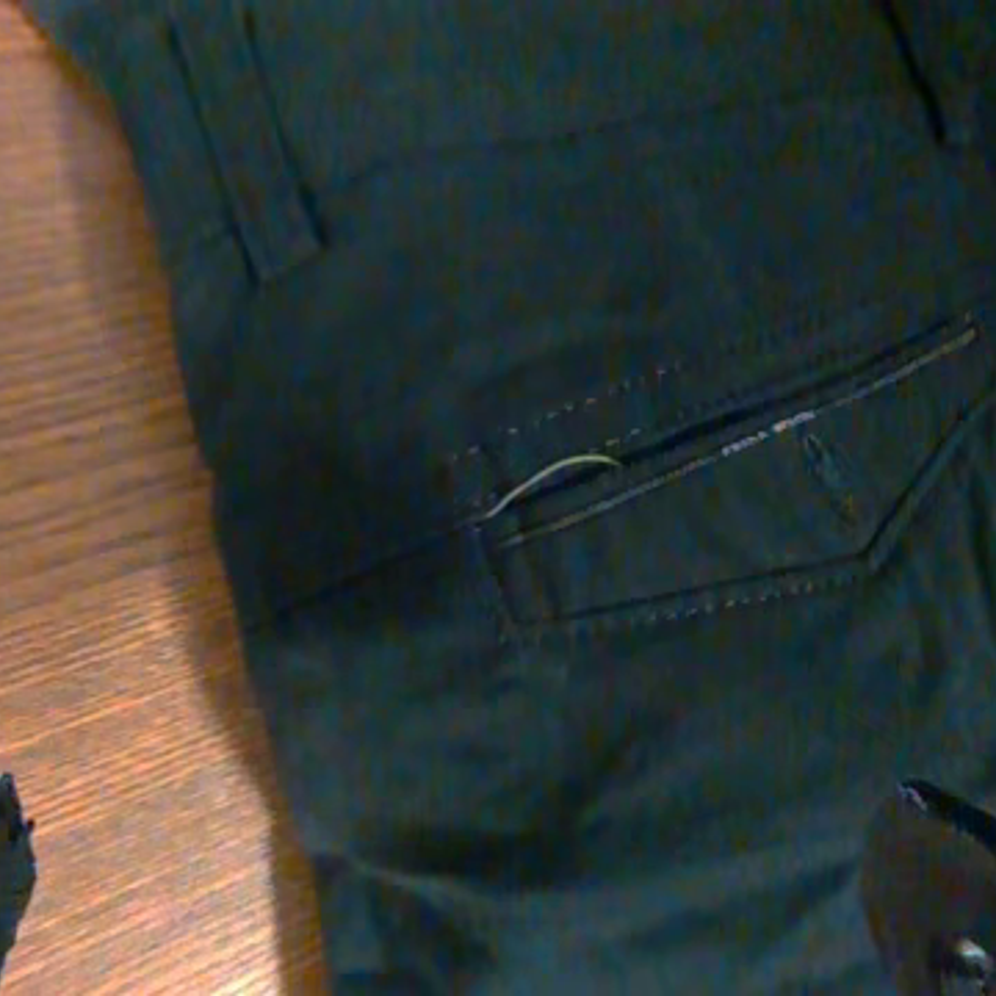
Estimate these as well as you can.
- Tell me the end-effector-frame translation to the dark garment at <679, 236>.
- Move 45 mm to the right, 44 mm up and 108 mm forward.
